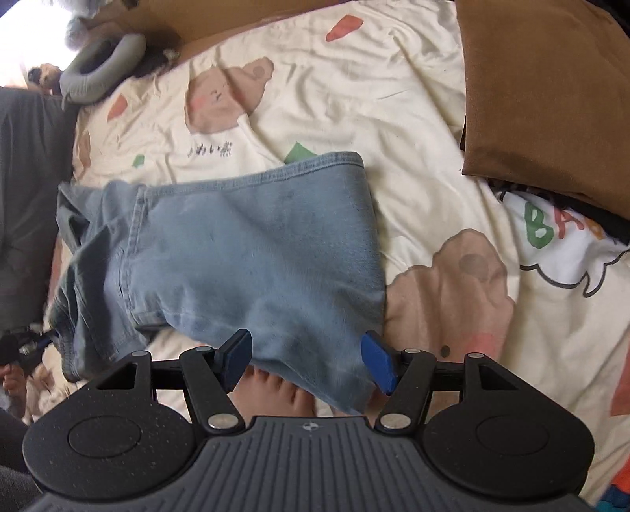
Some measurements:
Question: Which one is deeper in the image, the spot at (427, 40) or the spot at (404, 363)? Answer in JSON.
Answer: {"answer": "spot at (427, 40)"}

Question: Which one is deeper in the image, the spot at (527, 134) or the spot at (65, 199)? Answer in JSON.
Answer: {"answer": "spot at (65, 199)"}

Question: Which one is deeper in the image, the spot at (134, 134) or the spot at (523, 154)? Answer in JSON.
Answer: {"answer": "spot at (134, 134)"}

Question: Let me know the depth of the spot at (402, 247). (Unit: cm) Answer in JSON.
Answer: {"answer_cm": 26.4}

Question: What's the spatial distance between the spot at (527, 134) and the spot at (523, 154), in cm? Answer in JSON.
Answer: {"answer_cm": 1.9}

